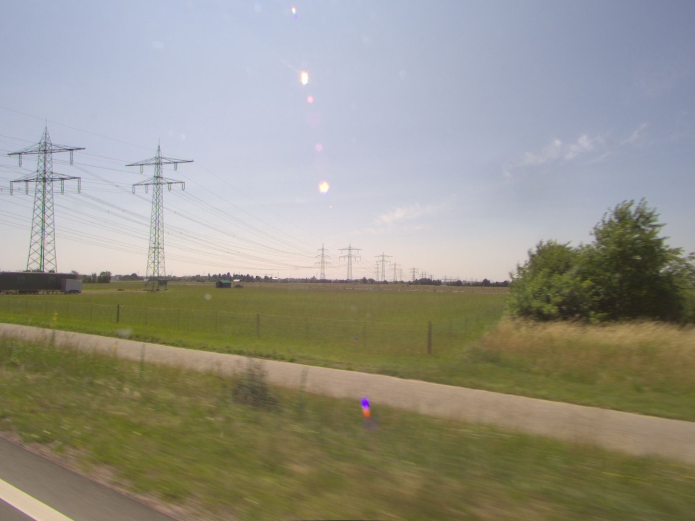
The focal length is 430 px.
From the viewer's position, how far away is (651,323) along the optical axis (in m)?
18.8

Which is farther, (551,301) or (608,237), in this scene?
(608,237)

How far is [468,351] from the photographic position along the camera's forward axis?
14750 millimetres

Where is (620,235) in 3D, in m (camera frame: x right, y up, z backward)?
(12.73, 1.12, -20.22)

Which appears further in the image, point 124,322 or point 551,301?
point 124,322

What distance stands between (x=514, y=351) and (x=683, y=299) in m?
10.6

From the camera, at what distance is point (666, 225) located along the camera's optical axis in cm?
2037

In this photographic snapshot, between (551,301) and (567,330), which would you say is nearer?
(567,330)

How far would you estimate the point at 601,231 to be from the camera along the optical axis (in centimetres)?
2179

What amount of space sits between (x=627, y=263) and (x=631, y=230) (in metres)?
1.53

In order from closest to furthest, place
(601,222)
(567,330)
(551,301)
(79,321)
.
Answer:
1. (567,330)
2. (551,301)
3. (601,222)
4. (79,321)

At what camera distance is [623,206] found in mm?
21807

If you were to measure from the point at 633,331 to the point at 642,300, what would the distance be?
552 centimetres

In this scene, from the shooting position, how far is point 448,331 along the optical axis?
792 inches

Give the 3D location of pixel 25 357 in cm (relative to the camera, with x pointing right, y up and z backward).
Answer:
(-614, -177, -797)

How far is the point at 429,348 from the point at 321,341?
459cm

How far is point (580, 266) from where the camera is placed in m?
21.8

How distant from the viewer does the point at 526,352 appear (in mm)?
15199

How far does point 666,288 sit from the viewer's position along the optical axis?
64.1ft

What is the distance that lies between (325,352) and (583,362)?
8.22m

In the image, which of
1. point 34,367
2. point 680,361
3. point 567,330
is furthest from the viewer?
point 567,330

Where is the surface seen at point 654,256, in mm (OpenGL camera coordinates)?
(14577, 173, -20574)

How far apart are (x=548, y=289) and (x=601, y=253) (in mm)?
3447
